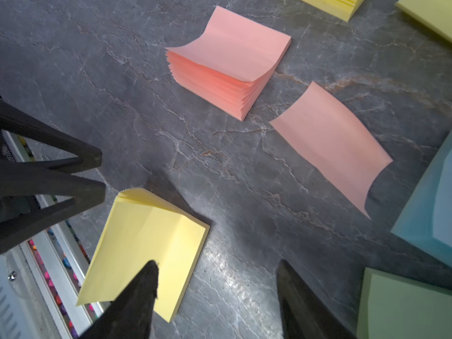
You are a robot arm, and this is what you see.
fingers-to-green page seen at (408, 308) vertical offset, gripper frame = 1.5 inches down
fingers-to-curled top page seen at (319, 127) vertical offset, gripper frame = 1.8 inches up
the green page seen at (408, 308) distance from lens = 4.6 inches
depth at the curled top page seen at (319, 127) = 5.8 inches
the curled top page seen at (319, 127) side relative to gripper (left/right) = Right
